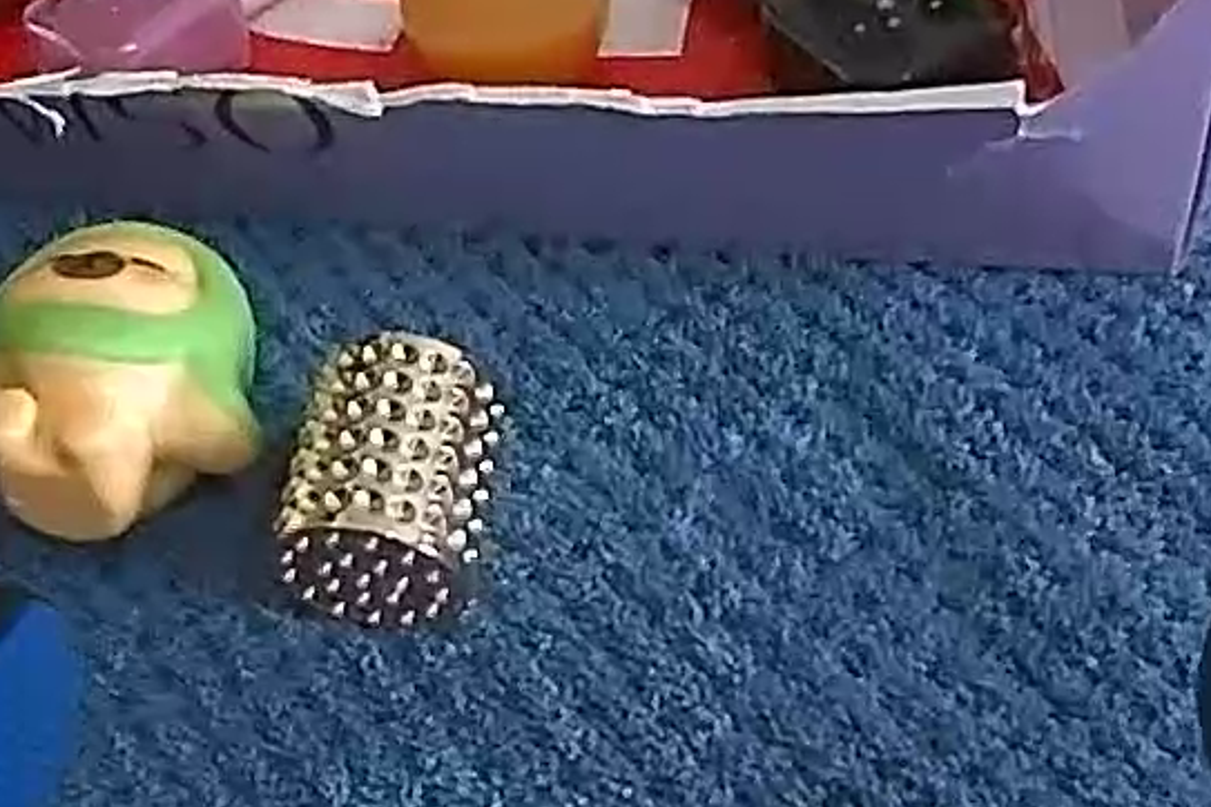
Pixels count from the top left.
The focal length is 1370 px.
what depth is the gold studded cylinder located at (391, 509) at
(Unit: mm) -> roughly 156 millimeters
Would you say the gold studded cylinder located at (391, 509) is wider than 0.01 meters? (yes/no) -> yes
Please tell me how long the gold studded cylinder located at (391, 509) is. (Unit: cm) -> roughly 3.8 centimeters
